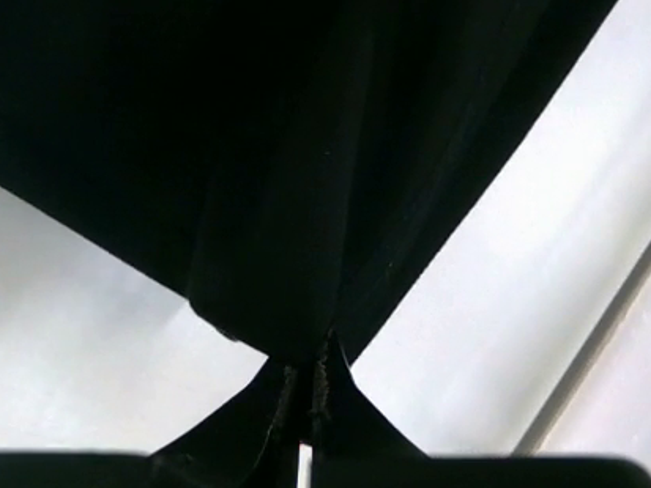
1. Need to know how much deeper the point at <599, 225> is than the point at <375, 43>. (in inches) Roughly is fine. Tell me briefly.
The point at <599, 225> is 5 inches farther back.
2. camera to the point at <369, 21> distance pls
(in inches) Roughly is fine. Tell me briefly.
Roughly 9 inches from the viewpoint.
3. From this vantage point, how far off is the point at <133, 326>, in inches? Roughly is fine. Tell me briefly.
Approximately 9 inches.
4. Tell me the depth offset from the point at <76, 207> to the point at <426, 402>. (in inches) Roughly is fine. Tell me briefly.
Something like 6 inches.
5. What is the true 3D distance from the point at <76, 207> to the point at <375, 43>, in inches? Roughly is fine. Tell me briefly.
5 inches
